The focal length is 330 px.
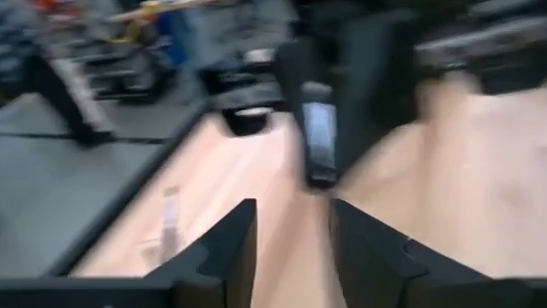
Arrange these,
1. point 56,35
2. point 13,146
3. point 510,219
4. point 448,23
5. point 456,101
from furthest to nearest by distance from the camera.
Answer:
point 13,146 → point 56,35 → point 456,101 → point 510,219 → point 448,23

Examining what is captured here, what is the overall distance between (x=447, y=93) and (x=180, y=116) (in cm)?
243.9

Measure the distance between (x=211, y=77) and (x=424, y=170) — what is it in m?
0.28

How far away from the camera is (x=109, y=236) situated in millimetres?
448

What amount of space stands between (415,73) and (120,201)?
17.85 inches

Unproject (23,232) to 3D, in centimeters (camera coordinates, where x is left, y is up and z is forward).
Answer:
(161.9, -50.5, 203.7)

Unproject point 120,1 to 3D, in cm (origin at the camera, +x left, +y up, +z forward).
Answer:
(115.8, 114.9, 242.6)

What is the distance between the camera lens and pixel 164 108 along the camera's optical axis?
9.495 ft

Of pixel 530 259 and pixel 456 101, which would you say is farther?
pixel 456 101

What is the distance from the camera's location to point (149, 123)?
2.75m

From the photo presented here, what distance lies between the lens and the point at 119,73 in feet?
9.55

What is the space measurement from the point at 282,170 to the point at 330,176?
330 millimetres

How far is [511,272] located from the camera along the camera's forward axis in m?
0.27

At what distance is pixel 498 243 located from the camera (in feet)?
0.95

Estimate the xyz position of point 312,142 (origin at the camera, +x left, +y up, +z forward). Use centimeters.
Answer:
(-1.5, 0.5, 13.0)

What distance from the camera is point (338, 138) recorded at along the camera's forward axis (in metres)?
0.13

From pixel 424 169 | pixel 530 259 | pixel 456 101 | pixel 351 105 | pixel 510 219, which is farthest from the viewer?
pixel 456 101

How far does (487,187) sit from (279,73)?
0.28 meters

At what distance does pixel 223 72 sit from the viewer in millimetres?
201

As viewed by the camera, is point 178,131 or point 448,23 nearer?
point 448,23

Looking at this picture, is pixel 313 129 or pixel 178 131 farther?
pixel 178 131

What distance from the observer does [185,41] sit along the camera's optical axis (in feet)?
9.44

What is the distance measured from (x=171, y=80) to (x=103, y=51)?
0.66 metres
